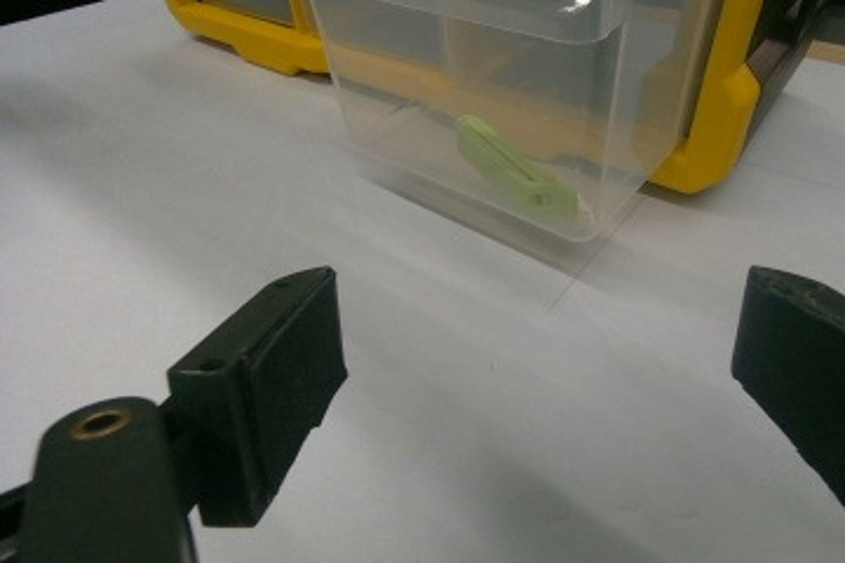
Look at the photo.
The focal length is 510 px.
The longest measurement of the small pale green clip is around 0.045 meters.
